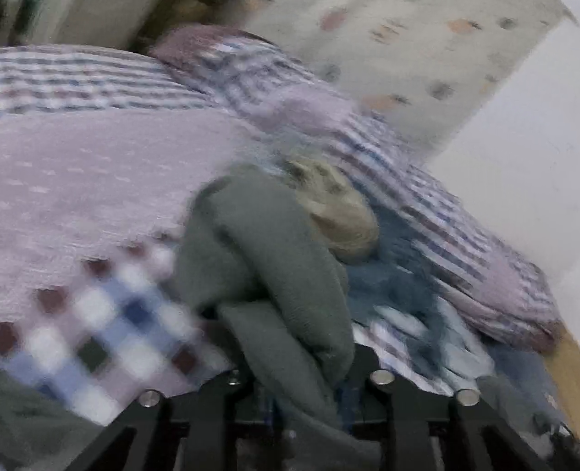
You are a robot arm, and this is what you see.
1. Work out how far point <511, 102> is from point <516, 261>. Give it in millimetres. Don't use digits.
Seven hundred fifty-eight millimetres
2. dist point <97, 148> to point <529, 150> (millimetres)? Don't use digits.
One thousand six hundred eleven millimetres
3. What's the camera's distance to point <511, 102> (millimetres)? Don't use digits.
Nine hundred eighteen millimetres
